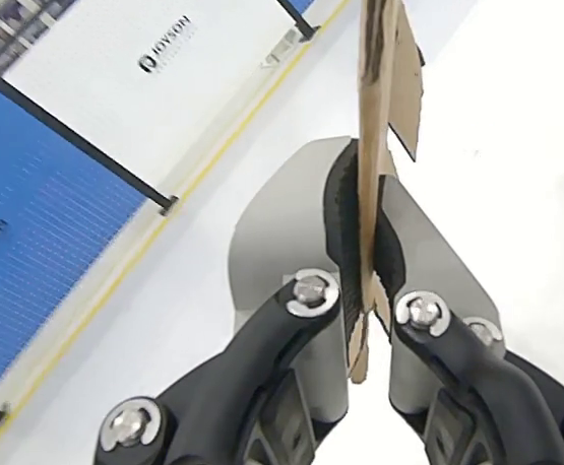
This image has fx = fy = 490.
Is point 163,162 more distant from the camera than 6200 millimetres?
no
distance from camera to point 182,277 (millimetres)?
2345 millimetres
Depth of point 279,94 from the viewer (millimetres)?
2861 millimetres
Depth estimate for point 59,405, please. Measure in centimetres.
240.7 centimetres
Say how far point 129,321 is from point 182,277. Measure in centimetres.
33.7 centimetres
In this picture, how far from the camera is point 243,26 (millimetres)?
2942 millimetres
